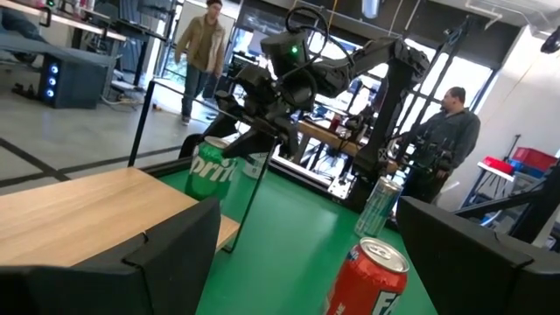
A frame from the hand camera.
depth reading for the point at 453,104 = 2.8 m
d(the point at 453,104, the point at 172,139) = 2.9 m
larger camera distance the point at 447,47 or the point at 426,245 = the point at 447,47
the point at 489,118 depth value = 3.6 m
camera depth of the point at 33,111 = 2.5 m
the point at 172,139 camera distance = 3.1 m
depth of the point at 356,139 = 2.1 m
